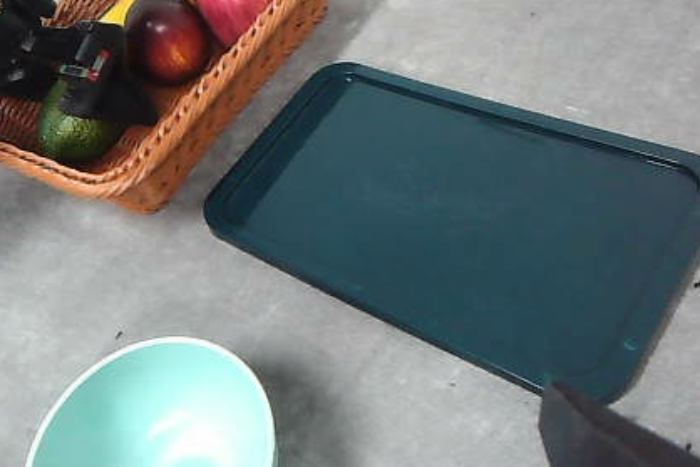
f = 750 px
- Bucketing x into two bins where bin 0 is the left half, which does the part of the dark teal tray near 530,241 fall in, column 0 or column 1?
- column 1
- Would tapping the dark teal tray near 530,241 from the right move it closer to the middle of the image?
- yes
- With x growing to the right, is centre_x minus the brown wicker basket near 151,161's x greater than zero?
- yes
